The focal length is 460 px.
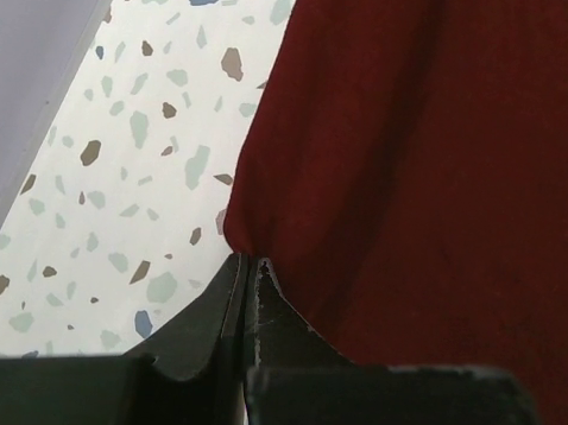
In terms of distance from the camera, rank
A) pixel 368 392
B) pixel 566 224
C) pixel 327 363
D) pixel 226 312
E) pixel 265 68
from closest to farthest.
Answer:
pixel 368 392, pixel 327 363, pixel 226 312, pixel 566 224, pixel 265 68

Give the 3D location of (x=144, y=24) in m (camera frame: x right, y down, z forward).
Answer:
(-0.092, -0.124, 0.296)

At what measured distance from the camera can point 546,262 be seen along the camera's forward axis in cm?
17.7

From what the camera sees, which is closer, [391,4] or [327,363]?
[327,363]

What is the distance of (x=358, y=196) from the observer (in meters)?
0.19

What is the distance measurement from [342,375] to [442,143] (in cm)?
17.5

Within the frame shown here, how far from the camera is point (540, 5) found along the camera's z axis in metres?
0.19

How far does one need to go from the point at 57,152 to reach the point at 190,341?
0.28 metres

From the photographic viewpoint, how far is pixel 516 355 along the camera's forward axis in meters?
0.18

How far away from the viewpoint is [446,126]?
192mm

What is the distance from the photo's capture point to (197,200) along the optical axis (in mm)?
264

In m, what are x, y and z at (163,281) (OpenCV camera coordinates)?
(-0.069, 0.040, 0.266)

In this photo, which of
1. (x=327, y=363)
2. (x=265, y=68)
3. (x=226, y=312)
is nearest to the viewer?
(x=327, y=363)

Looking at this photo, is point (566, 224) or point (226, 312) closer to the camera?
point (226, 312)

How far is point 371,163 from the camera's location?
0.617 ft

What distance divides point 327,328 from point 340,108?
88 mm

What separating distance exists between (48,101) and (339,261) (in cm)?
27.2

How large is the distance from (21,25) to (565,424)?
14.77 inches

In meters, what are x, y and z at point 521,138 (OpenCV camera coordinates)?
(0.095, -0.030, 0.184)

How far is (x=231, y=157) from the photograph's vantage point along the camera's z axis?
258mm

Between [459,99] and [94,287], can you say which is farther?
[94,287]

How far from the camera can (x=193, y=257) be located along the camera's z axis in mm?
261

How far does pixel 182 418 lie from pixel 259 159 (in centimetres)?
13.1
